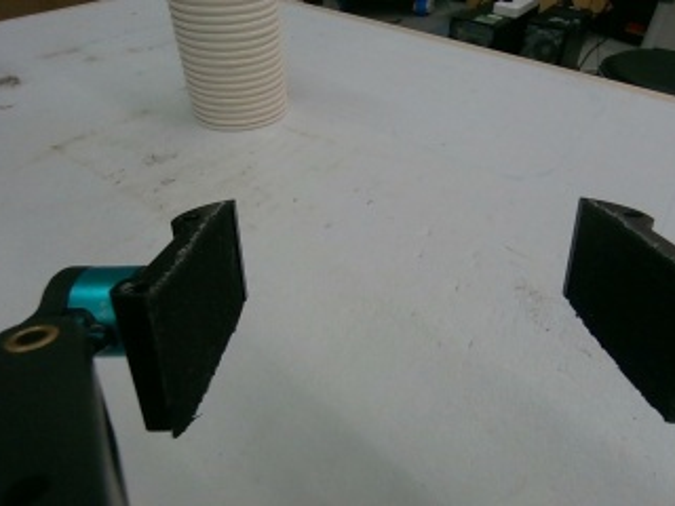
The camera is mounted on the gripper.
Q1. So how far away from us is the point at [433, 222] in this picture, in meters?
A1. Around 0.257m

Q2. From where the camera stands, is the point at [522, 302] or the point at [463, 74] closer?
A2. The point at [522, 302]

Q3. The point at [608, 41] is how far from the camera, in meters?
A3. Around 2.026m

